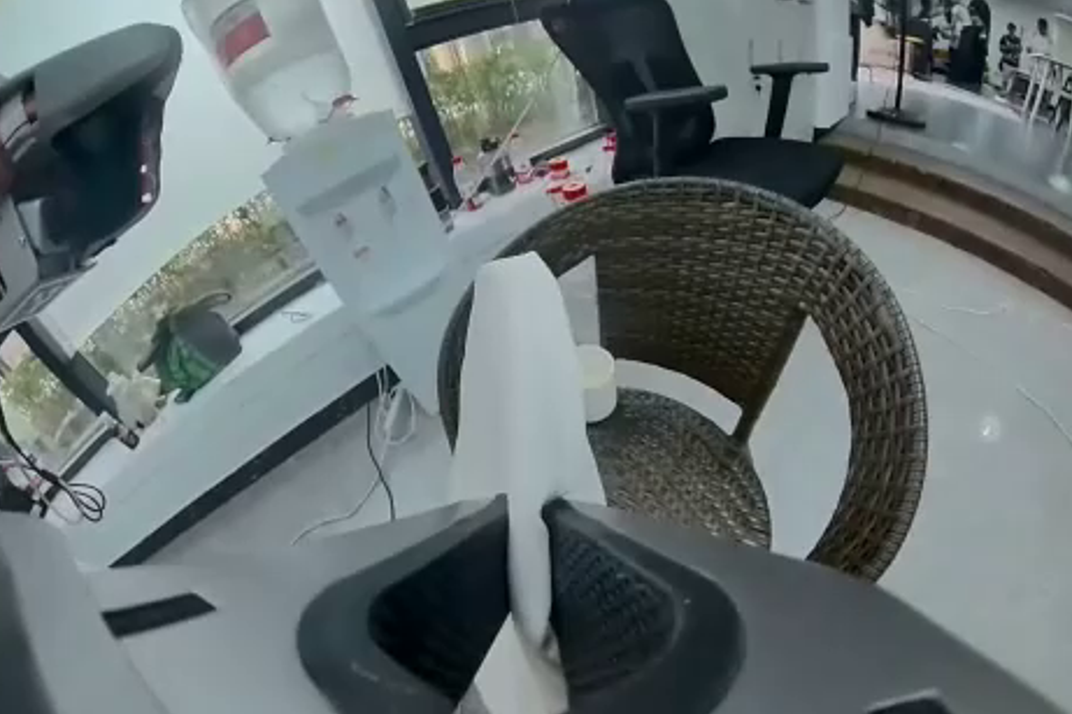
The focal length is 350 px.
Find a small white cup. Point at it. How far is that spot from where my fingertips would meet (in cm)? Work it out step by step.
Where the fingertips would meet: at (505, 491), depth ≈ 10.7 cm
Small white cup: at (598, 366), depth ≈ 50.0 cm
Forward = object depth − fingertip depth = 50.0 − 10.7 = 39.3 cm
Right of the fingertips ≈ 11.0 cm
Down from the fingertips ≈ 0.5 cm
Total distance = √(forward² + right² + down²) = √(39.3² + 11.0² + 0.5²) = 40.8 cm
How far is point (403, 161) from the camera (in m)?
0.72
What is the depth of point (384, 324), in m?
0.86
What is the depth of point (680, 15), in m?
1.02
